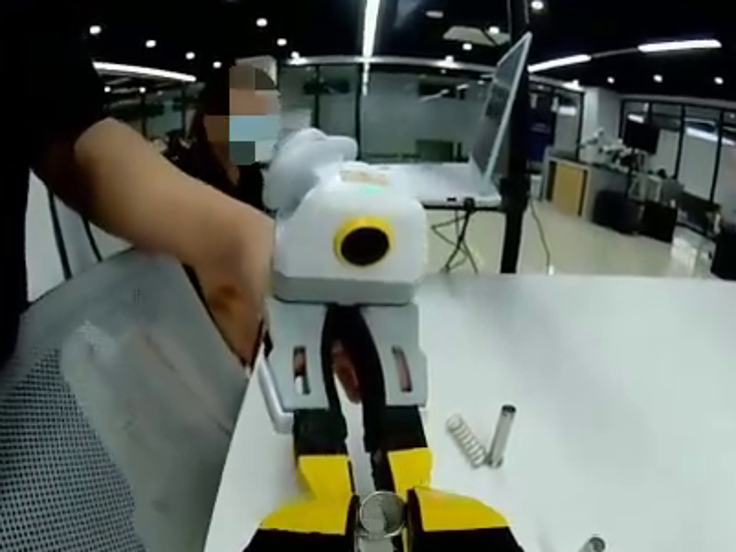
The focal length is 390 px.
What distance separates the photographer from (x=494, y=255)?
9.615ft

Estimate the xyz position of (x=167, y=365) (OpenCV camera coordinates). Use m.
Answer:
(-0.169, 0.071, 0.290)

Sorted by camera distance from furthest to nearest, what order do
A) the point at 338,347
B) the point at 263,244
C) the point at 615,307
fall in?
the point at 615,307
the point at 263,244
the point at 338,347

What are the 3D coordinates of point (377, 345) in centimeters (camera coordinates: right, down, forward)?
(0.5, 3.5, 19.2)

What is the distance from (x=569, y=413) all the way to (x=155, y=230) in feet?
1.337

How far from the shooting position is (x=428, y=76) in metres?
5.192

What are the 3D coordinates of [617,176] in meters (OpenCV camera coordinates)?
(3.253, -1.406, 4.257)

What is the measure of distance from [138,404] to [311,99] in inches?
235.48

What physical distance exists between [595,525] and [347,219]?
27.3 centimetres

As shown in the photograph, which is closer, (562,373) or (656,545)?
(656,545)

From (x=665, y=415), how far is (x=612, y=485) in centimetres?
13.9

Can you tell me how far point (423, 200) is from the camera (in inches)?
21.47

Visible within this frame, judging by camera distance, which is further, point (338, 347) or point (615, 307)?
point (615, 307)

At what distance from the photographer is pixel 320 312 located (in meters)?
0.198

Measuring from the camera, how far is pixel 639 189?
424.3cm

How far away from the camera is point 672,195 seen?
13.744 ft

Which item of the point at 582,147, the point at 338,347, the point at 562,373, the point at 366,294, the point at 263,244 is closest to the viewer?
the point at 366,294

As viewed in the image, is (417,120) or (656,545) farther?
(417,120)

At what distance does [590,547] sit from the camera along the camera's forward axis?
14.5 centimetres

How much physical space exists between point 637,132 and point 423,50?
324.3 cm

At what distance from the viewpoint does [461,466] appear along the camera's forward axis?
275 mm

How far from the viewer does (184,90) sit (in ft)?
16.157

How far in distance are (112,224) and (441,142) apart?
5.679 m
